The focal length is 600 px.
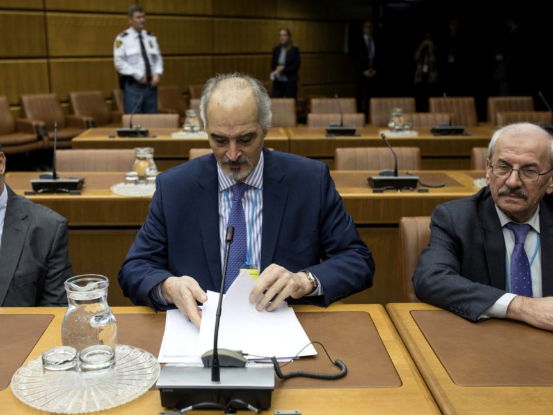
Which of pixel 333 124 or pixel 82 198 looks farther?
pixel 333 124

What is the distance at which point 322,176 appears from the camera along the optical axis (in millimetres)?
2006

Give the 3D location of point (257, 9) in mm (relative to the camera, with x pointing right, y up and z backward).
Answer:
(-335, 3489, -10534)

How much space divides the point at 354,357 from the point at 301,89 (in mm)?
9874

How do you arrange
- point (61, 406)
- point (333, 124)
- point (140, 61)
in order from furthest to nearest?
point (140, 61) > point (333, 124) > point (61, 406)

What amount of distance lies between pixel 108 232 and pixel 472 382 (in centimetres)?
233

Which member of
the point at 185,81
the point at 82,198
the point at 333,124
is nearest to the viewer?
the point at 82,198

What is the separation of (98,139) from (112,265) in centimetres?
201

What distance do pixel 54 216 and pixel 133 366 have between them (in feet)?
3.03

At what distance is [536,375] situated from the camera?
133cm

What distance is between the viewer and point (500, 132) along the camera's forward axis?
207 cm

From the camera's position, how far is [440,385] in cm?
128

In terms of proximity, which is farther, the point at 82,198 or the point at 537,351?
the point at 82,198

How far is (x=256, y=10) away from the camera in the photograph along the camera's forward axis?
34.5ft

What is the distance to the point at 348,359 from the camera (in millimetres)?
1386

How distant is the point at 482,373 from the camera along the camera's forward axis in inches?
52.5

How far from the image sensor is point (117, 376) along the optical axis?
1.29 metres

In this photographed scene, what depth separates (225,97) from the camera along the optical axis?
1851 millimetres

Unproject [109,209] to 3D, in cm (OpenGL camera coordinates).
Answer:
(-88, -1, -312)

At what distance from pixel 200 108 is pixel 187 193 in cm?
28

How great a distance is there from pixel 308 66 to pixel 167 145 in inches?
289

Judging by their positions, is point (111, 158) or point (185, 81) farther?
point (185, 81)

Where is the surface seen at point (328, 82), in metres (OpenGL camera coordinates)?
(1.07, 2.55, -12.32)
